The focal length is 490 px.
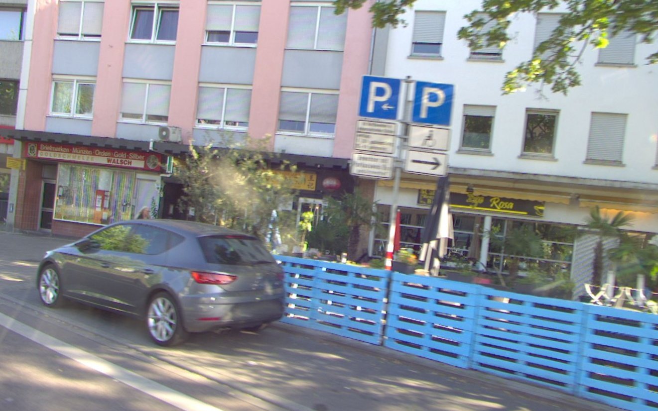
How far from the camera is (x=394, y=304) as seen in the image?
6.61 metres

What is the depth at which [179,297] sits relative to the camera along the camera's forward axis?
18.5 feet

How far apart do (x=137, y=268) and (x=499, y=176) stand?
11.3 m

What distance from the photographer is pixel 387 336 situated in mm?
6575

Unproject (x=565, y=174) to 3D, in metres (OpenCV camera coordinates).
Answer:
(7.40, -0.92, 15.30)

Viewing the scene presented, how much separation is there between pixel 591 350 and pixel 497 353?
1.03 m

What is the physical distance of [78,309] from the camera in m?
7.40

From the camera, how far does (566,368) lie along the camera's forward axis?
5.32m

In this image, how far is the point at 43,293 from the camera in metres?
7.37

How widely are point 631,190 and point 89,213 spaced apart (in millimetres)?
19121

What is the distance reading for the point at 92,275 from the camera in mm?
6693

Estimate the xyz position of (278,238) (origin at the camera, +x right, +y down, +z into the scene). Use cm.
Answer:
(-87, 54, 845)

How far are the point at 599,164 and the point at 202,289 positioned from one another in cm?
1380

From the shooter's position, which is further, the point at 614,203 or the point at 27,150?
the point at 27,150

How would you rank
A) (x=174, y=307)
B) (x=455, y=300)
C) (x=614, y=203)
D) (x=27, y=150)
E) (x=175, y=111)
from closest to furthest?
(x=174, y=307), (x=455, y=300), (x=614, y=203), (x=175, y=111), (x=27, y=150)

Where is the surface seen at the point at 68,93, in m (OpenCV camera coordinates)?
(-10.50, -4.32, 20.67)

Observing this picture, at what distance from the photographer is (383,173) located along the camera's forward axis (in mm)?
7107

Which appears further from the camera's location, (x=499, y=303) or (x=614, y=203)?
(x=614, y=203)

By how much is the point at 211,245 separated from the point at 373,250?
11.4m

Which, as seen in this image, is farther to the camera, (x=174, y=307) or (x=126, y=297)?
(x=126, y=297)

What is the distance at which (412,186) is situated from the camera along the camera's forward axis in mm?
16099

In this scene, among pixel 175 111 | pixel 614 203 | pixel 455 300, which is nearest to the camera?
pixel 455 300

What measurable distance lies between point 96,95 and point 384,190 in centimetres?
1184
